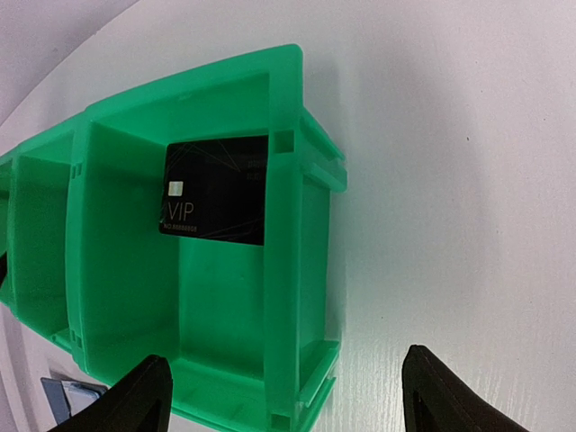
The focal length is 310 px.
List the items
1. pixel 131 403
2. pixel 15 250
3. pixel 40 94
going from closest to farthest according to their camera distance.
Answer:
pixel 131 403 → pixel 15 250 → pixel 40 94

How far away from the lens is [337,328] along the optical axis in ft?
0.516

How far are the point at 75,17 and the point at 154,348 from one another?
38.0 cm

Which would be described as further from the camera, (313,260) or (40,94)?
(40,94)

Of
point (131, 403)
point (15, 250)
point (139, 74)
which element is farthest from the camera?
point (139, 74)

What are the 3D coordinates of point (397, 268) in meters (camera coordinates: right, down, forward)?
(0.058, 0.026, 0.147)

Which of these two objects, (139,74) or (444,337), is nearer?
(444,337)

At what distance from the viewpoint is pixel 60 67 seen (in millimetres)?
319

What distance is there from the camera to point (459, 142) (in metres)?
0.137

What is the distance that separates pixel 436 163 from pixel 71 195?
190mm

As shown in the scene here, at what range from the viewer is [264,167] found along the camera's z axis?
5.92 inches

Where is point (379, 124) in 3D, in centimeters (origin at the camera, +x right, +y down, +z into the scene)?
(5.2, -4.9, 15.4)

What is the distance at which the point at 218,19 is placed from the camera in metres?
0.205

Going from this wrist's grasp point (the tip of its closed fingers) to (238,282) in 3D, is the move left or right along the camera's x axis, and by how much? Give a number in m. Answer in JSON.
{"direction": "left", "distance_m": 0.025}

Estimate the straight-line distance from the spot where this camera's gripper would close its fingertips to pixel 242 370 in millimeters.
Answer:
95

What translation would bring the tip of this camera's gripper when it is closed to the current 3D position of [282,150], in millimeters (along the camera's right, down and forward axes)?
(1, -72, 1)

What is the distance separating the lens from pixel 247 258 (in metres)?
0.178

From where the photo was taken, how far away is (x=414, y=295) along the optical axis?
0.469ft

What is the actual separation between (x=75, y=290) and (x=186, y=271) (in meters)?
0.077

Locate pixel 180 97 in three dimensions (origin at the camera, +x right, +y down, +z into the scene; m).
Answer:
(-0.043, -0.050, 0.119)

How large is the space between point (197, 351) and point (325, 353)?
0.300ft

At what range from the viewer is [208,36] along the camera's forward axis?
0.207 meters

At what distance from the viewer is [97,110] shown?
136 mm

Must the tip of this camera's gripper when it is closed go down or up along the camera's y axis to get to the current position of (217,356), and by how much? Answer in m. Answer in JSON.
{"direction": "down", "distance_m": 0.038}

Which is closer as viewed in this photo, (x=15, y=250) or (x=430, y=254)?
(x=430, y=254)

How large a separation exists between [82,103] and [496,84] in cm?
37.0

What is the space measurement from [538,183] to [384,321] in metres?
0.109
